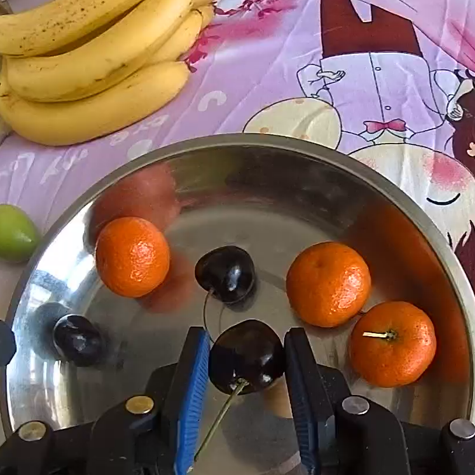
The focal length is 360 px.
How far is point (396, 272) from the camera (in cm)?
15.8
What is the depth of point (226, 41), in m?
0.269
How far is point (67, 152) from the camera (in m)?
0.254
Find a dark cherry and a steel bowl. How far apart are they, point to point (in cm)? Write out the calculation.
Dark cherry: at (224, 272), depth ≈ 16.5 cm
Steel bowl: at (269, 196), depth ≈ 19.0 cm
Gap in the image plane ≈ 4.5 cm
Depth gap = 19.0 − 16.5 = 2.5 cm
Total distance = √(gap in the image plane² + depth gap²) = √(4.5² + 2.5²) = 5.1 cm
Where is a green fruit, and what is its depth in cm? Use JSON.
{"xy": [7, 230], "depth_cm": 20.0}
